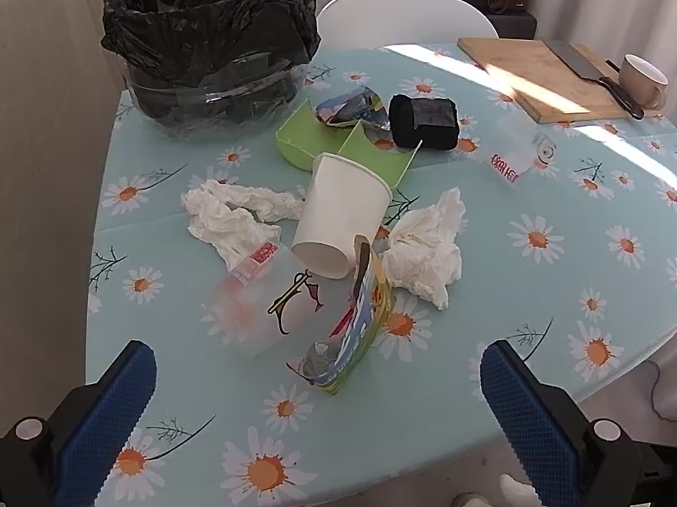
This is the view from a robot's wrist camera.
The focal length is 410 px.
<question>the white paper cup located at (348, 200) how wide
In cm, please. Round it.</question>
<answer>7 cm</answer>
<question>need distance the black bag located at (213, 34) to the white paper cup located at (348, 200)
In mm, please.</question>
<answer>203 mm</answer>
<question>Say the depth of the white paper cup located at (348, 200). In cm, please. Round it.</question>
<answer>34 cm</answer>
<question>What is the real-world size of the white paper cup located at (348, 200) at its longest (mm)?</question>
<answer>102 mm</answer>
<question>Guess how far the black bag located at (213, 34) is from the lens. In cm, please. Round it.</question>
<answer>34 cm</answer>
